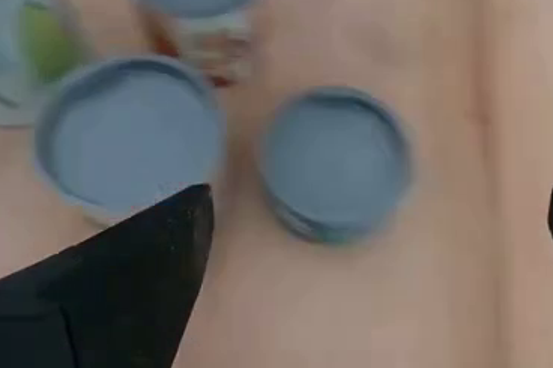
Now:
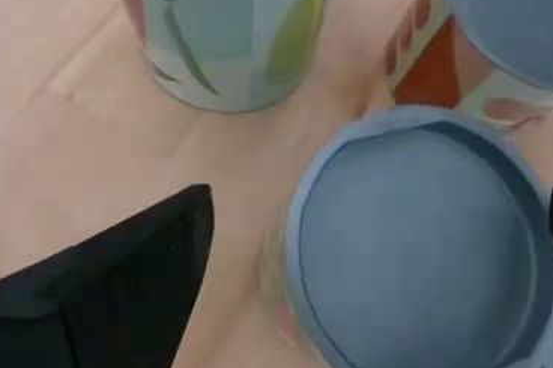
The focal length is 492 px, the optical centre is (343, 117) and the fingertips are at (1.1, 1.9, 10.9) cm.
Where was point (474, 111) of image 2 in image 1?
[190, 53]
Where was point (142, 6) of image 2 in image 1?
out of view
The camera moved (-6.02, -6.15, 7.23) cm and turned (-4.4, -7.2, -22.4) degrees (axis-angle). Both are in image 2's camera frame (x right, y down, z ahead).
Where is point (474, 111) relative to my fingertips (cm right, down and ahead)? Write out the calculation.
Match in image 1: (190, 53)
Lens distortion: small
Corrected for the turn = (190, 53) rotated by (4.4, 7.2, 22.4) degrees = (295, -24)
Disparity in x = 295 - 474 = -179 px
Pixels from centre = 295 - 343 = -48 px
Depth = (focal length * move right - pixels from centre * move ahead) / disparity = (492 * (-6.02) - (-48) * 7.23) / (-179) = (-2961.84 - (-347.04)) / (-179) = -2614.8 / (-179) = 14.6 cm
Right of the camera = (x - centre x) * depth / focal length = (474 - 343) * 14.6 / 492 = 3.9 cm
Down from the camera = (y - centre y) * depth / focal length = (111 - 117) * 14.6 / 492 = -0.2 cm
From the fingertips = (right, down, depth) - fingertips = (3.9, -0.2, 14.6) - (1.1, 1.9, 10.9) = (2.8, -2.1, 3.7) cm
Between the fingers? no
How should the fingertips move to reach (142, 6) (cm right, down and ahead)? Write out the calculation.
Match in image 1: out of view, so can't triangulate
Depth: about 11.3 cm
Right of the camera = (x - centre x) * depth / focal length = (142 - 343) * 11.3 / 492 = -4.6 cm
Down from the camera = (y - centre y) * depth / focal length = (6 - 117) * 11.3 / 492 = -2.5 cm
From the fingertips = (right, down, depth) - fingertips = (-4.6, -2.5, 11.3) - (1.1, 1.9, 10.9) = (-5.7, -4.4, 0.4) cm
Between the fingers? no
